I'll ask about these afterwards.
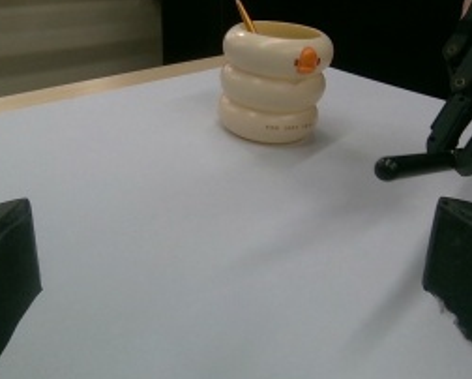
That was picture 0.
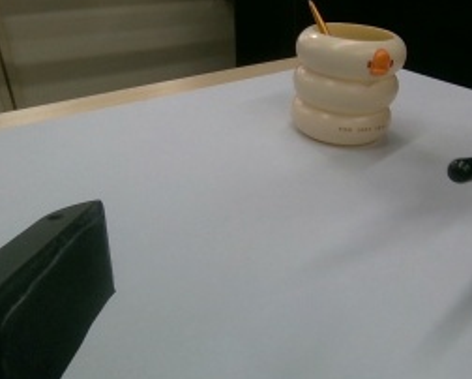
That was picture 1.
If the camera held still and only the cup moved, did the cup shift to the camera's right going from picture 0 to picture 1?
yes

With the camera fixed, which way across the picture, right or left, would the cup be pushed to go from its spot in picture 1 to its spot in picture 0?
left

